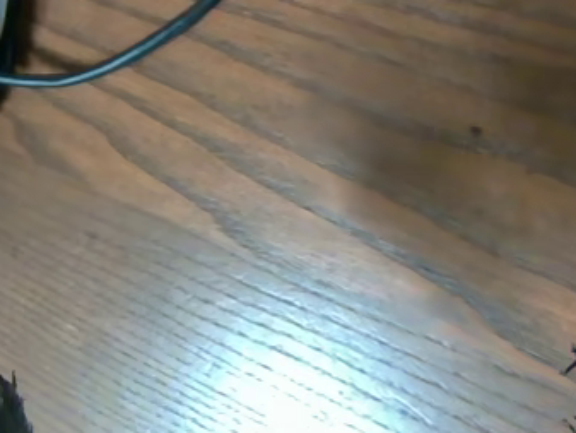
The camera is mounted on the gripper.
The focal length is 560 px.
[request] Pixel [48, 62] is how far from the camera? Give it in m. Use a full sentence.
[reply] The depth of pixel [48, 62] is 0.205 metres.
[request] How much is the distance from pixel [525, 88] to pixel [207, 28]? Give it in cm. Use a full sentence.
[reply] Going straight from pixel [525, 88] to pixel [207, 28] covers 10.0 centimetres.
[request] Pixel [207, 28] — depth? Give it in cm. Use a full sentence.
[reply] Pixel [207, 28] lies at roughly 18.1 centimetres from the camera.
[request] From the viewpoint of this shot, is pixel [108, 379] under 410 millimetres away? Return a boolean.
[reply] true
